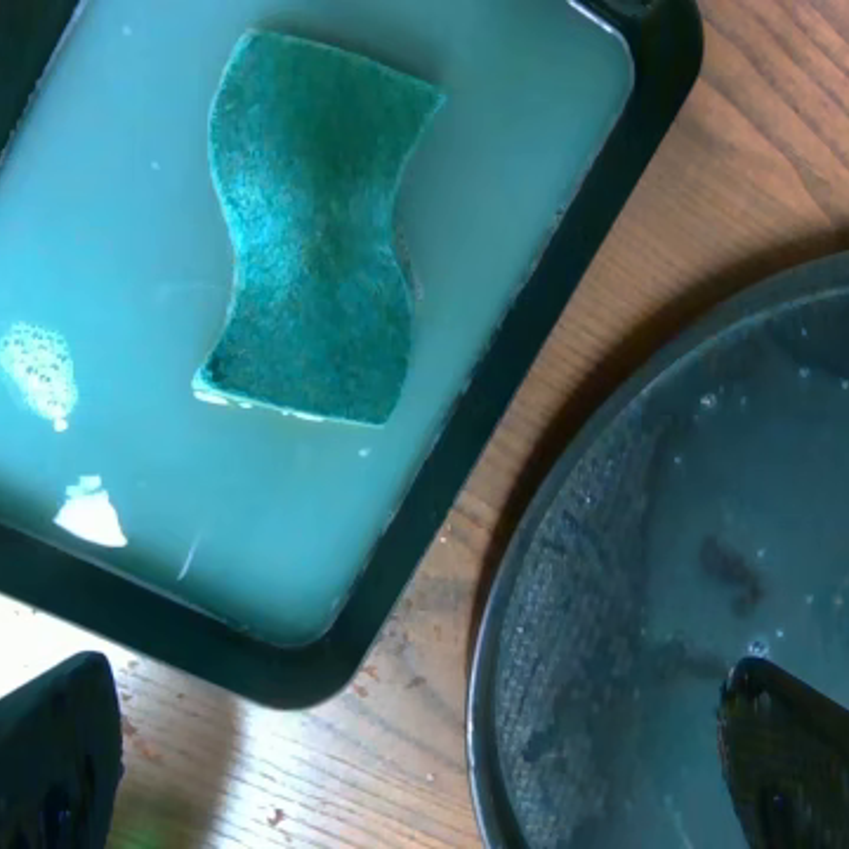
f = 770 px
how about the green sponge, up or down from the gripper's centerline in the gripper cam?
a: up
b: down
a
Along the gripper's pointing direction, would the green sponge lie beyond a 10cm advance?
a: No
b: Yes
b
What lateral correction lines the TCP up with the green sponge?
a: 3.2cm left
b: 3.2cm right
a
